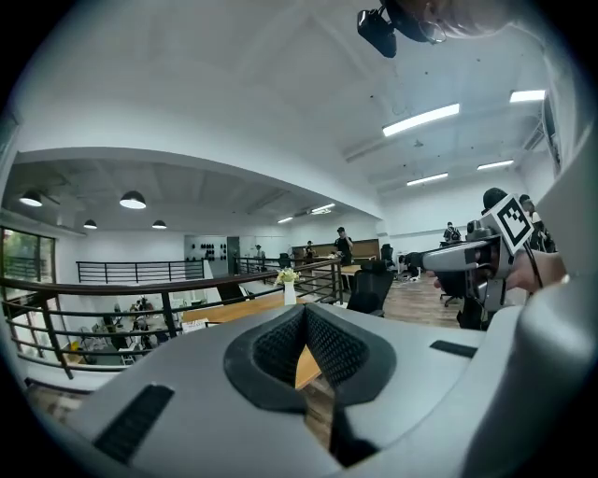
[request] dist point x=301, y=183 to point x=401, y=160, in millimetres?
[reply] About 3454 mm.
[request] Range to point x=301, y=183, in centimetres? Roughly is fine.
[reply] About 209 cm.
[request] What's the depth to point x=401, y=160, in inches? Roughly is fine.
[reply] About 129 in.
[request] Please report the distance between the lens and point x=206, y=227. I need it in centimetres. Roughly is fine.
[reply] About 529 cm.
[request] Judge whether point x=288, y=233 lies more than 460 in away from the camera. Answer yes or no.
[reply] No.
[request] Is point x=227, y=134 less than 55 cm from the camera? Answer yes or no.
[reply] No.
